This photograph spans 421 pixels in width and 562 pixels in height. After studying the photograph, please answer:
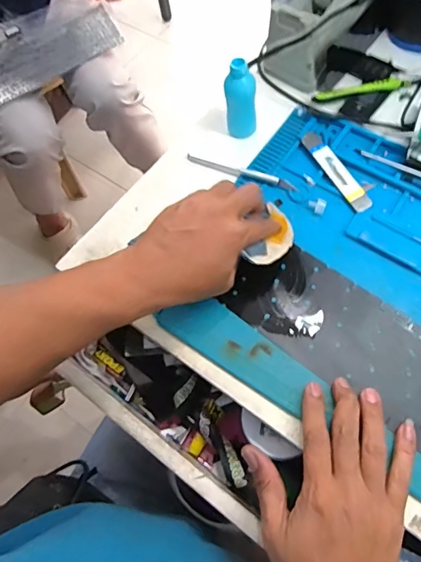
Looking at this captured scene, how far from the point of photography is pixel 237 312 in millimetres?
446

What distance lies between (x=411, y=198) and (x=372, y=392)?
0.720ft

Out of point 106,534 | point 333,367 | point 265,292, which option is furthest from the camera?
point 265,292

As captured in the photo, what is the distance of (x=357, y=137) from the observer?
508 mm

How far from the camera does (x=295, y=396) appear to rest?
0.400 metres

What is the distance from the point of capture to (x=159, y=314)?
1.501 feet

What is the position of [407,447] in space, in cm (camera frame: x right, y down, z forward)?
(16.4, 13.9, 36.3)

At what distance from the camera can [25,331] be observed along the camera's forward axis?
0.347 m

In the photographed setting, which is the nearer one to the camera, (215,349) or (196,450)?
(215,349)

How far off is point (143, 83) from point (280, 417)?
1.841m

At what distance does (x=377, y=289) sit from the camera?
0.435 m

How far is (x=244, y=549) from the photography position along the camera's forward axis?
1.409ft

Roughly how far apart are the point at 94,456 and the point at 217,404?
0.772 ft

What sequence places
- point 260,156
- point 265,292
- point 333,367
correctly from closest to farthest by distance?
point 333,367 → point 265,292 → point 260,156

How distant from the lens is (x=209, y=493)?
40.4 centimetres

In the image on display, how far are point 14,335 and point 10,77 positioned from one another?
0.730 meters

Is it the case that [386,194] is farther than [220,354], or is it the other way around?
[386,194]

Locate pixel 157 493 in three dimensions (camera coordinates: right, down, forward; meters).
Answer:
(-0.064, 0.260, 0.559)

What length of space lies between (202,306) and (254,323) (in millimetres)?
55

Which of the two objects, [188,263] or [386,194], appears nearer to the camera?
[188,263]

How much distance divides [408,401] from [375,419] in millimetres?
44

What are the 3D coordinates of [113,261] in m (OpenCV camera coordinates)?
(-0.081, -0.017, 0.388)

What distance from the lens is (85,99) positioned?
0.920 meters
